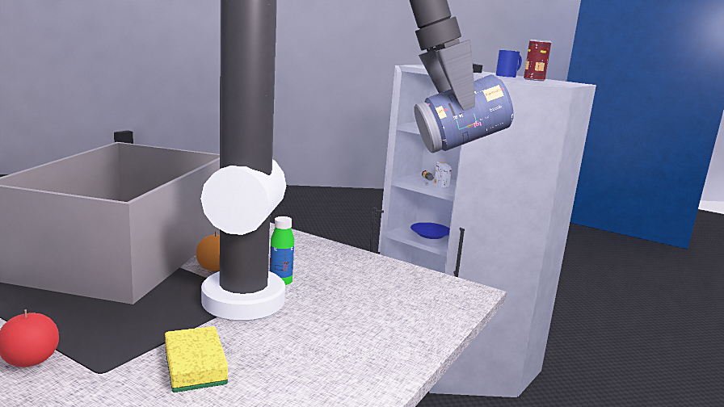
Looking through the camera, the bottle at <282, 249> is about 103.9 centimetres away.
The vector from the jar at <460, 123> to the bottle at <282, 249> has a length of 40.7 centimetres.
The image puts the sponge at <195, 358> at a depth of 76.4 centimetres.
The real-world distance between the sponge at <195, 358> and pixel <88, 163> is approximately 61.6 centimetres.
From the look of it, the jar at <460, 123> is 81.6 centimetres from the camera.
